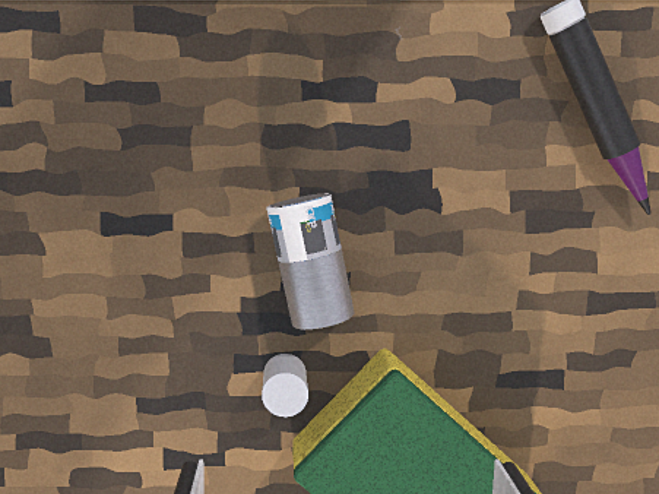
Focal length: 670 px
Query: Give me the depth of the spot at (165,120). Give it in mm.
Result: Approximately 272 millimetres
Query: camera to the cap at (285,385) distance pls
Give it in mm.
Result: Approximately 266 millimetres
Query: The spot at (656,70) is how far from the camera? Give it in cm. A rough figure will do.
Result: Approximately 28 centimetres
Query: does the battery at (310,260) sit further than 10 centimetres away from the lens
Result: Yes
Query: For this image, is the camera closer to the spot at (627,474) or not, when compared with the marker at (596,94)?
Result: No
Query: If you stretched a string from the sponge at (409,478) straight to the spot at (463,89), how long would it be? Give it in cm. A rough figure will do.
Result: Approximately 16 centimetres
